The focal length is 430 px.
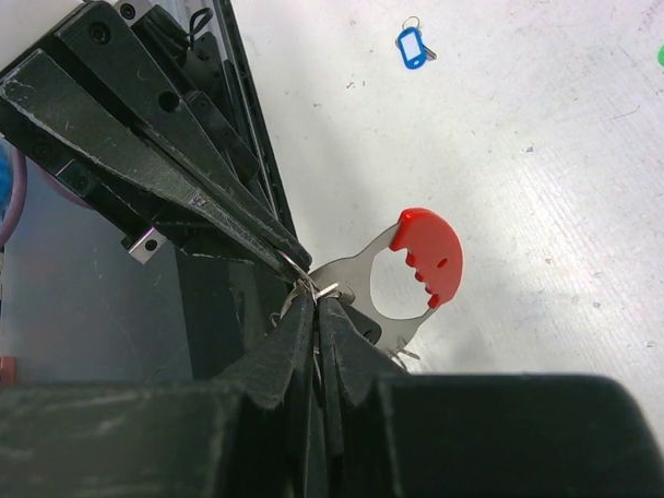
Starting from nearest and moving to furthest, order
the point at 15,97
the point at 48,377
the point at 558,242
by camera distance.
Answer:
the point at 15,97 < the point at 558,242 < the point at 48,377

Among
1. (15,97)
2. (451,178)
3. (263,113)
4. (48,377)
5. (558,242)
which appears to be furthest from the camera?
(48,377)

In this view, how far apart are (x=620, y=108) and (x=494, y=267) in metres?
0.152

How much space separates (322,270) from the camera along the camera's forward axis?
16.8cm

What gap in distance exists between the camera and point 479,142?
0.371 meters

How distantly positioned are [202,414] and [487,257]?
1.105ft

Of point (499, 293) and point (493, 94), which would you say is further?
point (493, 94)

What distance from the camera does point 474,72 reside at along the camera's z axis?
1.288 ft

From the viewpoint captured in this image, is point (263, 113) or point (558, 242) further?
point (263, 113)

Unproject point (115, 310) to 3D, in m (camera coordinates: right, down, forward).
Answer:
(-0.272, 0.077, 0.531)

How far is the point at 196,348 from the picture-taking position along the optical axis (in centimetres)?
45.3

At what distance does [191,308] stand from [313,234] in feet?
0.543

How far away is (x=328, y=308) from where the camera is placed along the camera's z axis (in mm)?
128

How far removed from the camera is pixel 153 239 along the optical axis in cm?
21.0

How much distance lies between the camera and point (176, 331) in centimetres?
47.3

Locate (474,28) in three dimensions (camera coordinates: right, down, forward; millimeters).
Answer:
(134, -208, 406)

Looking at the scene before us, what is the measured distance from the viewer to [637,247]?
0.296 metres

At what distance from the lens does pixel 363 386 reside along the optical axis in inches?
2.88

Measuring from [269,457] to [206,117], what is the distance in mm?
179

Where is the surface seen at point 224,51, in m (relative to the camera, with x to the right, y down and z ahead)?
(-0.142, -0.261, 0.564)

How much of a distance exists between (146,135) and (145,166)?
0.014 m

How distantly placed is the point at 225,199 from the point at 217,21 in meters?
0.541

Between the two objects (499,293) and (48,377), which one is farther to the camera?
(48,377)
